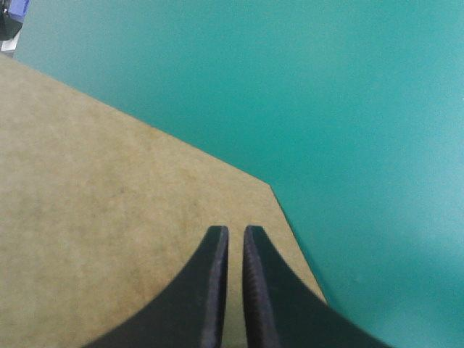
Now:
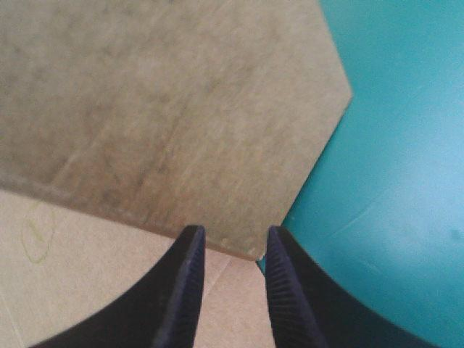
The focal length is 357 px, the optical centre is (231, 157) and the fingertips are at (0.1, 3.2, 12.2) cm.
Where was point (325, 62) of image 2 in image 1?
[232, 176]
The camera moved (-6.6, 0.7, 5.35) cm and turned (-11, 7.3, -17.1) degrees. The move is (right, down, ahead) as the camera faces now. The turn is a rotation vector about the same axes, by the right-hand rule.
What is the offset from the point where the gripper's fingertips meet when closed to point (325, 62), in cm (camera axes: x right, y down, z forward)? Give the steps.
In image 1: (232, 176)
Lens distortion: small
With the camera's turn undone = (232, 176) rotated by (11, -7.3, 17.1) degrees = (191, 101)
Parallax in x = 191 - 325 = -134 px
Pixels from centre = 191 - 231 = -40 px
Depth = (focal length · move right - pixels from centre · move ahead) / parallax = (357 · (-6.6) - (-40) · 5.35) / (-134) = (-2356.2 - (-214)) / (-134) = -2142.2 / (-134) = 16.0 cm
Right of the camera = (x - centre x) · depth / focal length = (325 - 231) · 16.0 / 357 = 4.2 cm
Down from the camera = (y - centre y) · depth / focal length = (62 - 157) · 16.0 / 357 = -4.3 cm
Offset = (right, down, depth) - fingertips = (4.2, -4.3, 16.0) - (0.1, 3.2, 12.2) = (4.1, -7.5, 3.8) cm
If I closed now, would that point be between the fingertips? no
